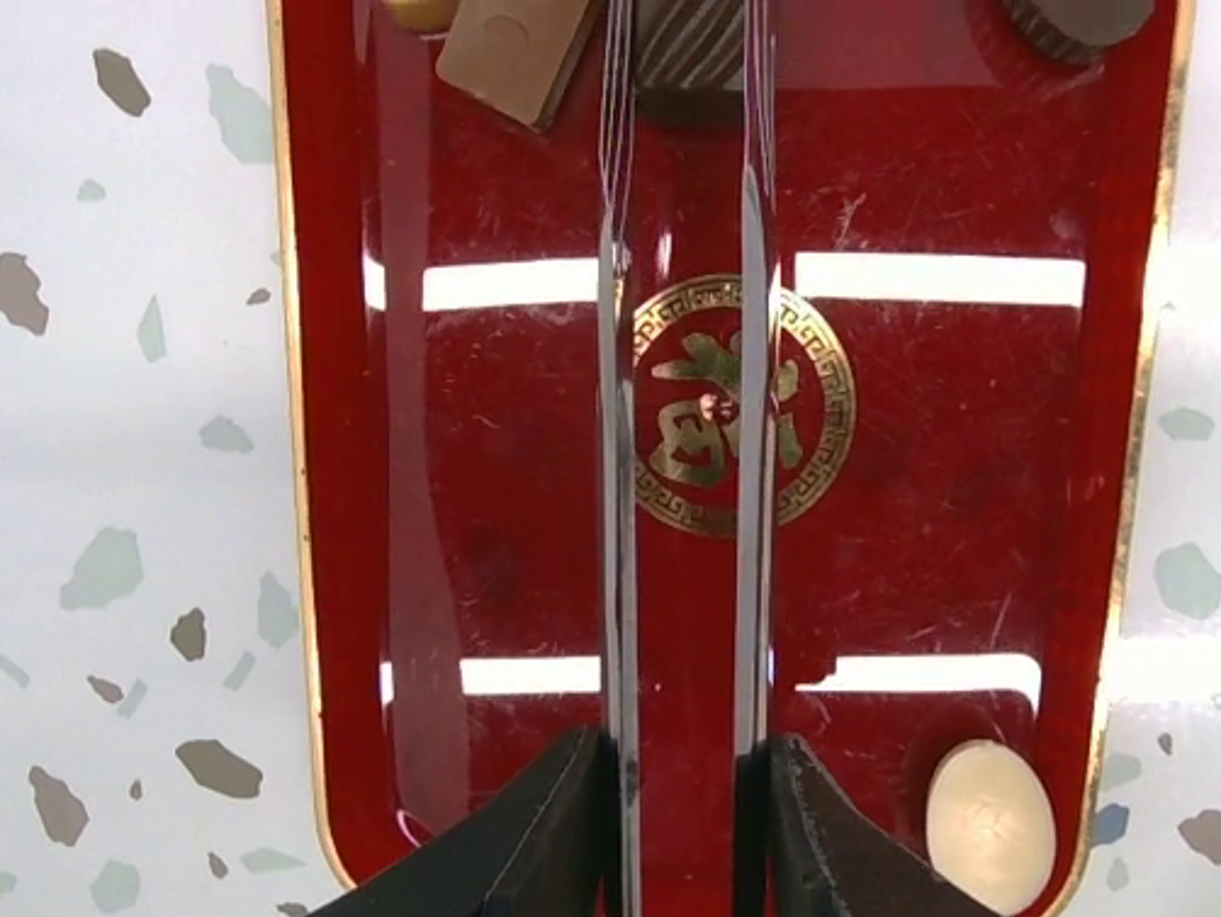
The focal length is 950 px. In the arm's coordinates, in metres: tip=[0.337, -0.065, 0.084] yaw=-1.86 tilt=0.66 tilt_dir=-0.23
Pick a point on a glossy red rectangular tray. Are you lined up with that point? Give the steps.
Glossy red rectangular tray: pixel (971, 181)
Where the gripper would land if lowered straight down: (706, 646)
Gap right in the image ≈ 0.054 m
Gap up in the image ≈ 0.099 m
Image right, in the arm's axes = (cos(yaw), sin(yaw)) = (cos(-1.86), sin(-1.86)) = (-0.285, -0.958)
Image up, in the arm's axes = (-sin(yaw), cos(yaw)) = (0.958, -0.285)
Move = gap right × image right + gap up × image up = 0.054 × (-0.285, -0.958) + 0.099 × (0.958, -0.285) = (0.079, -0.080) m
Goal = tip + move = (0.337, -0.065) + (0.079, -0.080) = (0.416, -0.145) m
Length of the move = √(0.079² + (-0.080)²) = 0.112 m
Lined up (within 0.02 m)? 0.112 ≥ 0.02, so no
